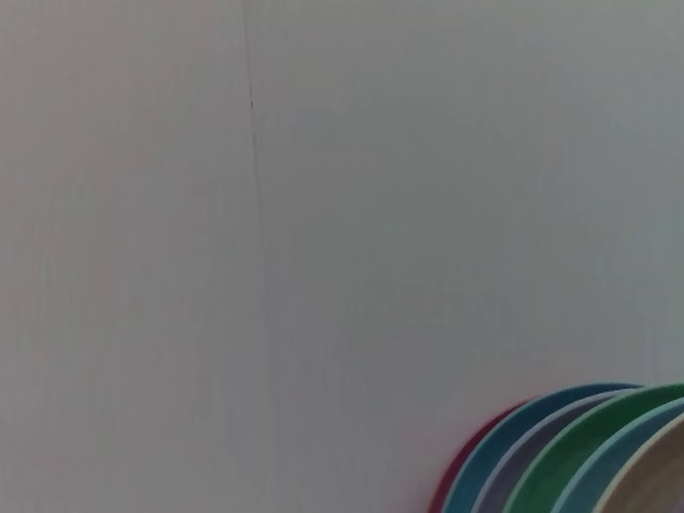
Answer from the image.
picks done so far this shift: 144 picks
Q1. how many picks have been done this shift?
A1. 144 picks

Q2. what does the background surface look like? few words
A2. plain pale grey surface

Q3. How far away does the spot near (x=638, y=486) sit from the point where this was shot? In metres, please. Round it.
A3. 0.24 m

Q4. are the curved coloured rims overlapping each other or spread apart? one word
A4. overlapping

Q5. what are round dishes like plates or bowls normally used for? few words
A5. holding or serving food

